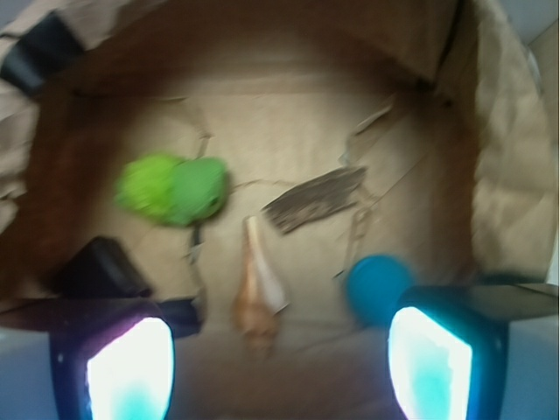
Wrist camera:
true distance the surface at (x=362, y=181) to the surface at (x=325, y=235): 1.7 inches
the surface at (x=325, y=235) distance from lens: 7.7 inches
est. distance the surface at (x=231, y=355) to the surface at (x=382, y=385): 4.1 inches
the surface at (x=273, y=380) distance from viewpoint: 7.6 inches
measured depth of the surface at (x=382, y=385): 7.3 inches
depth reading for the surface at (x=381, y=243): 7.5 inches
